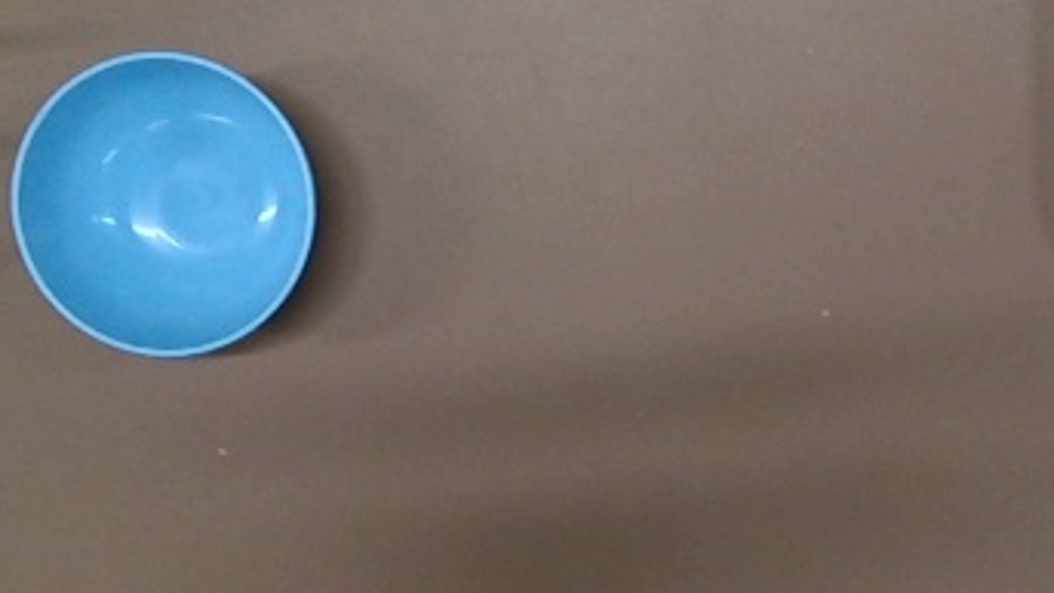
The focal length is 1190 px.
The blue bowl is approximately 13.0 cm in width.
